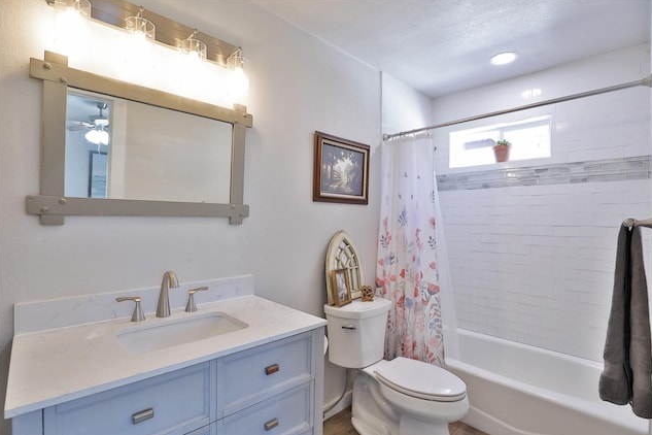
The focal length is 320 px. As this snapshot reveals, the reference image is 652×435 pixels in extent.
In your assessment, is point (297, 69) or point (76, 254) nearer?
point (76, 254)

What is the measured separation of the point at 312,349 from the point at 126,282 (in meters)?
0.80

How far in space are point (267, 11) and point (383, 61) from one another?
93 centimetres

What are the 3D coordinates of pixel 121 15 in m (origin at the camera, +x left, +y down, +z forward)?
(0.81, -0.80, 1.27)

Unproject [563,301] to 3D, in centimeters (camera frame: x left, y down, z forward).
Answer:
(-170, 60, 230)

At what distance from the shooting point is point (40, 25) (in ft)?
3.72

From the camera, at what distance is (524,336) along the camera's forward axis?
2.47 meters

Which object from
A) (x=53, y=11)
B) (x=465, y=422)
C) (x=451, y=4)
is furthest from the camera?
(x=465, y=422)

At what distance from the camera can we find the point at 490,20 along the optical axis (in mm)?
1799

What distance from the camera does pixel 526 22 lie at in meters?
1.82

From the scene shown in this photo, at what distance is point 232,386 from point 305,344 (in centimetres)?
32

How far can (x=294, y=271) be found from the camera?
6.19 feet

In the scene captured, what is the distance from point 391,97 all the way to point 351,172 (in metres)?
0.81

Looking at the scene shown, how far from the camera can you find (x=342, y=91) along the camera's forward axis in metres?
2.19

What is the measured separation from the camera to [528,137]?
2582 millimetres

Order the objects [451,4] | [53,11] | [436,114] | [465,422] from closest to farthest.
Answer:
[53,11]
[451,4]
[465,422]
[436,114]

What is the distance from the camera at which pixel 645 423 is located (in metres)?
1.52

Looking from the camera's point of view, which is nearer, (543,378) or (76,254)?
(76,254)

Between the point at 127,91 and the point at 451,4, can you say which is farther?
the point at 451,4

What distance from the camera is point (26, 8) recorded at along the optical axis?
3.64 feet

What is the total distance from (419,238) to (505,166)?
3.33 feet

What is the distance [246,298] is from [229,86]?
42.0 inches

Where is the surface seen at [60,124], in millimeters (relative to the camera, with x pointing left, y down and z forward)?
(949, -333, 1142)
